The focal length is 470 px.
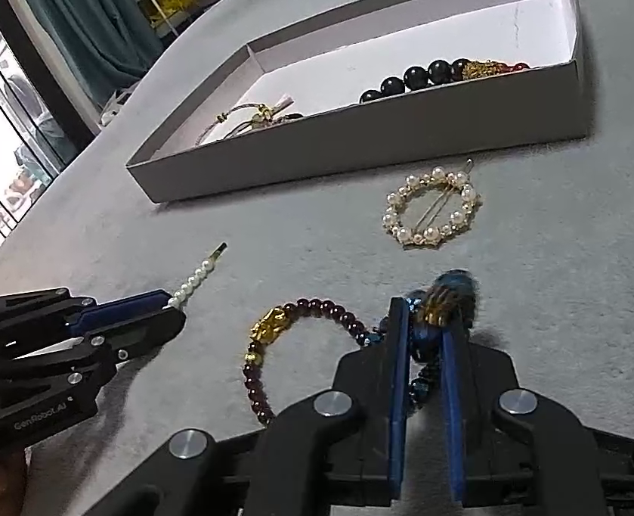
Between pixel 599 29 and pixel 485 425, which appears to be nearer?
pixel 485 425

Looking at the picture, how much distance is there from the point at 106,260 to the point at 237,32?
1.610 ft

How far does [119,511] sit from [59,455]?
7.28 inches

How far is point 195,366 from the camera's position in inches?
7.53

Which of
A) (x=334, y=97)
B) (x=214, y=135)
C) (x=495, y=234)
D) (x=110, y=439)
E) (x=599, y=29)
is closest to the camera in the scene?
(x=495, y=234)

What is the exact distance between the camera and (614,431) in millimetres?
93

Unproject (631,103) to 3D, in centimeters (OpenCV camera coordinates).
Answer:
(13.6, -6.7, 16.2)

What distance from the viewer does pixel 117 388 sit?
20.9 cm

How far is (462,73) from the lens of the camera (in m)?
0.22

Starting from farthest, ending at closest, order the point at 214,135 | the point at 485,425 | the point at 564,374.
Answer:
1. the point at 214,135
2. the point at 564,374
3. the point at 485,425

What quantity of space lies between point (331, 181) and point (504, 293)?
0.390ft

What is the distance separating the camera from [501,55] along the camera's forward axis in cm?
23.9

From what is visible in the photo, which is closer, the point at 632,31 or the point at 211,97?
the point at 632,31

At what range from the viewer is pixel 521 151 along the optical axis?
0.588 feet

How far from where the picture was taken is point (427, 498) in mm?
109

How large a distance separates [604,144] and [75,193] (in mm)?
513

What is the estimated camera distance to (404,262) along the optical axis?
172 mm

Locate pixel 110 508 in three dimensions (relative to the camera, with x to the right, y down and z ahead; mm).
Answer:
(-33, 38, 59)

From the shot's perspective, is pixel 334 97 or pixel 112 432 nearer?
pixel 112 432

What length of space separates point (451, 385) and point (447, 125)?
5.27 inches

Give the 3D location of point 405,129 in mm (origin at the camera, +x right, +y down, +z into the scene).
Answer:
(38, -56, 195)

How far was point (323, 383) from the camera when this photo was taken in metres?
0.15

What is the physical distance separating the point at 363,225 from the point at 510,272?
0.239ft
